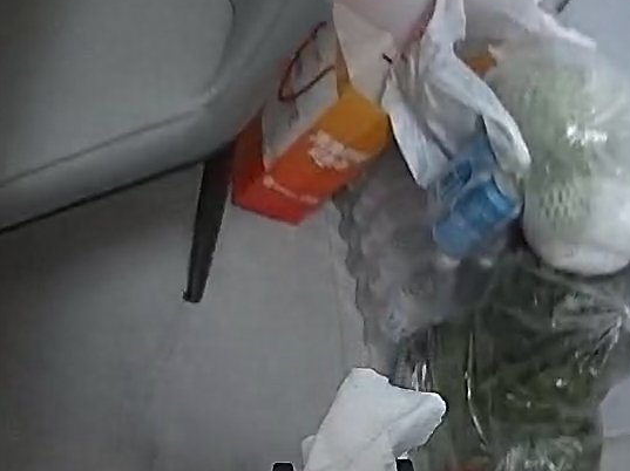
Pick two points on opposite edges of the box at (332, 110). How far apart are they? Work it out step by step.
True size: about 31.7 cm
Edges: (264, 214), (384, 34)
Apparent size = sqrt((384 - 264)^2 + (214 - 34)^2) = 216 px
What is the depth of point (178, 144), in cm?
55.0
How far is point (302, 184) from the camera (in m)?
1.02
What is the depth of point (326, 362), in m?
1.00
